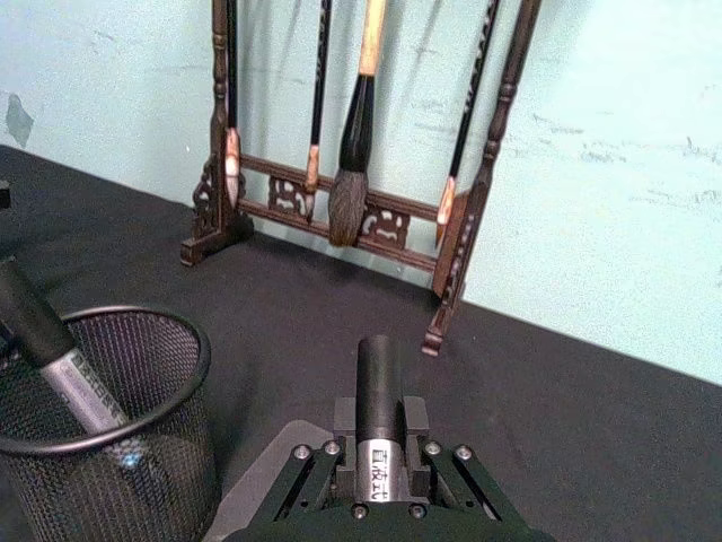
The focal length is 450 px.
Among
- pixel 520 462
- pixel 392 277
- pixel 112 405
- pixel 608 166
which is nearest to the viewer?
pixel 112 405

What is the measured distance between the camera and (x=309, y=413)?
0.295 meters

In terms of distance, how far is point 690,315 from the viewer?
36.3 centimetres

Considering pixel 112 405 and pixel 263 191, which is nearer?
pixel 112 405

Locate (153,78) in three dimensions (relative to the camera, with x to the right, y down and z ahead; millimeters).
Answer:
(-238, -224, 513)

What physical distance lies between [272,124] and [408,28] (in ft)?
0.562

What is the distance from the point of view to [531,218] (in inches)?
15.26

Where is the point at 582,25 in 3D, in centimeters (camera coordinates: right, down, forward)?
(16.2, -17.8, 31.8)

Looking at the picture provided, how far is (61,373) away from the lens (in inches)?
7.35

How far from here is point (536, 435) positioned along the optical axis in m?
0.302

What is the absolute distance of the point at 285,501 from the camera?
11.7cm

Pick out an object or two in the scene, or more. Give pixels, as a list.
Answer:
- water-based marker [378, 396]

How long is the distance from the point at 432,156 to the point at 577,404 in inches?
9.39

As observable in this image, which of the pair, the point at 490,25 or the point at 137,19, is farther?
the point at 137,19

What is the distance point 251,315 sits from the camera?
0.384 metres

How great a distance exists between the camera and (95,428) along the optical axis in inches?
7.63

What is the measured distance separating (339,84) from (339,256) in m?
0.177

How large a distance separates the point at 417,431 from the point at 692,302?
0.332m
